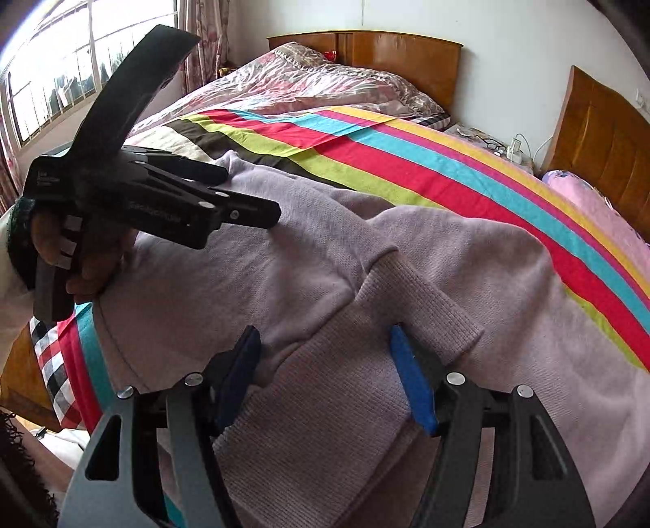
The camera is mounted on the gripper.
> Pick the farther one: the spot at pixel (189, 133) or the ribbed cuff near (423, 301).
The spot at pixel (189, 133)
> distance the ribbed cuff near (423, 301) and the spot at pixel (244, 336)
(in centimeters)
Approx. 7.9 cm
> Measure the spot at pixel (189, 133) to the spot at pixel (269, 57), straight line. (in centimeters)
Approx. 150.4 cm
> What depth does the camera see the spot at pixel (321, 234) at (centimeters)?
Approx. 13.8 cm
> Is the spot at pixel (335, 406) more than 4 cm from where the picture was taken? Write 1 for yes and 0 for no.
1
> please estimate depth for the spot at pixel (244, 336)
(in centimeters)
Approx. 9.9 cm
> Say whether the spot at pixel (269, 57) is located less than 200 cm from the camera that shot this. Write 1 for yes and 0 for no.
1
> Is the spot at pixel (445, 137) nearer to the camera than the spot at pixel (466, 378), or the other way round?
The spot at pixel (466, 378)
